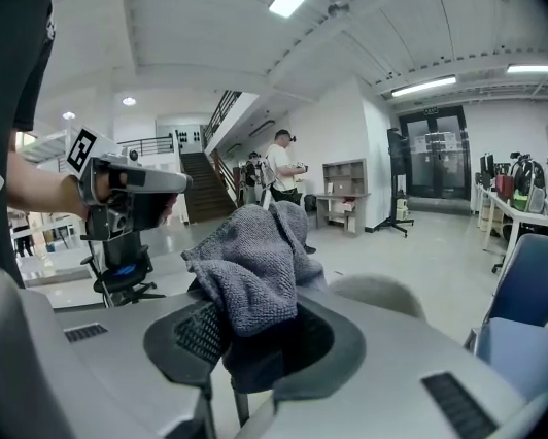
nearest to cam (the point at column 324, row 76|the point at column 378, row 128): the point at column 324, row 76
the point at column 366, row 137 depth: 2.42 metres
closer: the point at column 165, row 81 or the point at column 318, row 100: the point at column 165, row 81
the point at column 354, row 108 depth: 2.38 metres
the point at column 307, row 110 depth estimate: 3.22 metres
